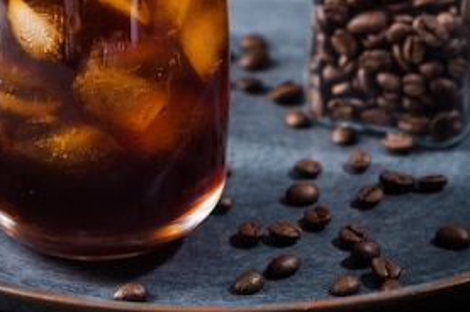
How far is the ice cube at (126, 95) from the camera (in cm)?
54.4
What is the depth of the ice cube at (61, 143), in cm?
54.7
